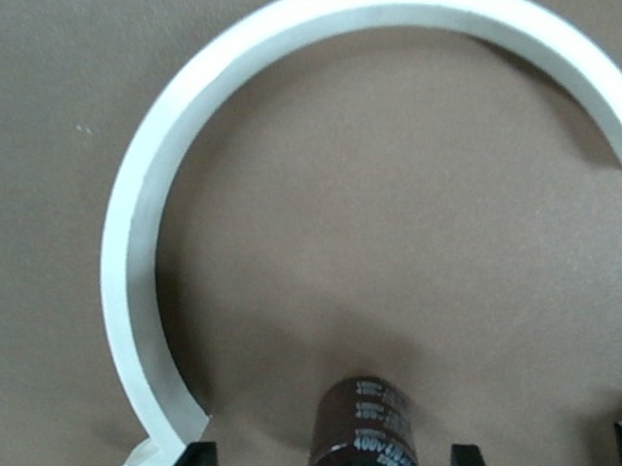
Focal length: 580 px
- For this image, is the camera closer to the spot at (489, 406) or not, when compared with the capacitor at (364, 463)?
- No
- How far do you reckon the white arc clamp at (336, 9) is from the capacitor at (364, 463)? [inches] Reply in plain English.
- The white arc clamp at (336, 9) and the capacitor at (364, 463) sit about 4.2 inches from each other.
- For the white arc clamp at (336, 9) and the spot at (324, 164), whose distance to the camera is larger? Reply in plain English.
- Of the white arc clamp at (336, 9) and the spot at (324, 164), the more remote from the camera is the spot at (324, 164).
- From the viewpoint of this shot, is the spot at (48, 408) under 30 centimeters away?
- Yes
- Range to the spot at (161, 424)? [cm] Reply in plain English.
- The camera is separated from the spot at (161, 424) by 16.0 centimeters.
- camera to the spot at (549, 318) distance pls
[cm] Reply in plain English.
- The z-distance from the camera to the spot at (549, 318) is 17.2 centimeters.
